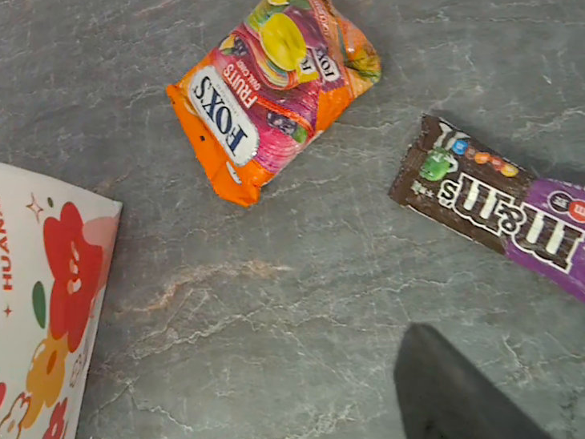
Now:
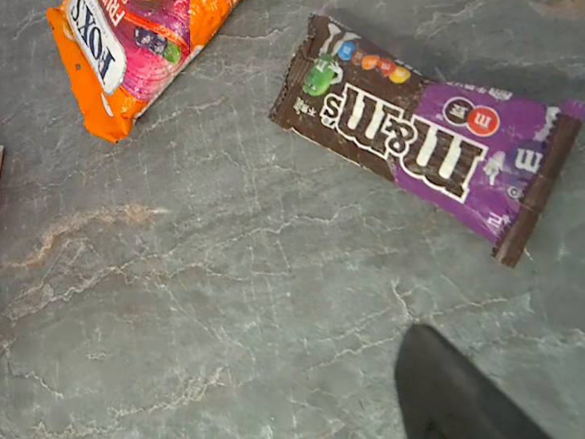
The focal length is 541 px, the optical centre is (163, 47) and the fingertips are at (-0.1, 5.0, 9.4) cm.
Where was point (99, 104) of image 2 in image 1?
[225, 172]
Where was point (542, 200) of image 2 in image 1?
out of view
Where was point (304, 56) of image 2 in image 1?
[420, 147]
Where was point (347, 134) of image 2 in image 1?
[463, 214]
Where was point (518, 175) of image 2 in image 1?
out of view
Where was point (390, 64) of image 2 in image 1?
[500, 160]
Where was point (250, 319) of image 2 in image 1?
[375, 364]
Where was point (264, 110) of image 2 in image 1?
[380, 189]
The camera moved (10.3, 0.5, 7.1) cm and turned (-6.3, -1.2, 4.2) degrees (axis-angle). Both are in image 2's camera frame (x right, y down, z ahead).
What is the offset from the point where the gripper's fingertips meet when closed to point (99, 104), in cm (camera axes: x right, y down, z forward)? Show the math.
Same point in image 1: (225, 172)
Lens distortion: small
Without the rotation = (225, 172) rotated by (6.3, 1.2, -4.2) degrees = (242, 106)
Parallax in x = 242 - 99 = 143 px
Pixels from centre = 242 - 163 = 79 px
Depth = (focal length * move right - pixels from centre * move ahead) / parallax = (541 * 10.3 - 79 * 7.1) / 143 = (5572.3 - 560.9) / 143 = 5011.4 / 143 = 35.0 cm
Right of the camera ~ -4.1 cm
Down from the camera ~ 3.4 cm
From the fingertips = (right, down, depth) - fingertips = (-4.1, 3.4, 35.0) - (-0.1, 5.0, 9.4) = (-4.0, -1.6, 25.6) cm
If I closed now, would that point be between the fingertips? no
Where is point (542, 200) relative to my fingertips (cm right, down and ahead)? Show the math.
Same point in image 1: out of view, so can't triangulate
Depth ~ 20.0 cm
Right of the camera ~ 14.0 cm
Down from the camera ~ 5.3 cm
From the fingertips = (right, down, depth) - fingertips = (14.0, 5.3, 20.0) - (-0.1, 5.0, 9.4) = (14.1, 0.3, 10.6) cm
If I closed now, would that point be between the fingertips? no
